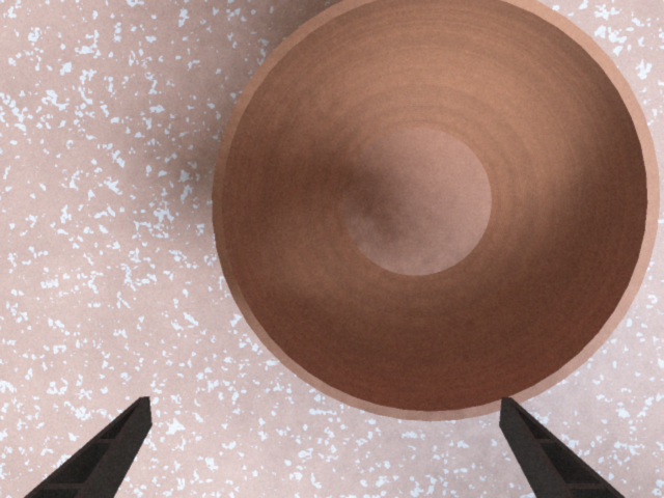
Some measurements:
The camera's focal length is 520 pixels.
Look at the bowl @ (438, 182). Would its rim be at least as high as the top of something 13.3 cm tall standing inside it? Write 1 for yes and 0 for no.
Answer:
0
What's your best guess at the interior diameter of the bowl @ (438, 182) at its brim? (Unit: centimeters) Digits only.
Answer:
13.5
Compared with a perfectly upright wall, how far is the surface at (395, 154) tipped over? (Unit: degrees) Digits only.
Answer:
90
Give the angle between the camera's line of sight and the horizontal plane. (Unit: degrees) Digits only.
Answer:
80
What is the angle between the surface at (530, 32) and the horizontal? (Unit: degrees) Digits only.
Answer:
85
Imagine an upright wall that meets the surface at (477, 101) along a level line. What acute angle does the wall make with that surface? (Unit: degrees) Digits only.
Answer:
40
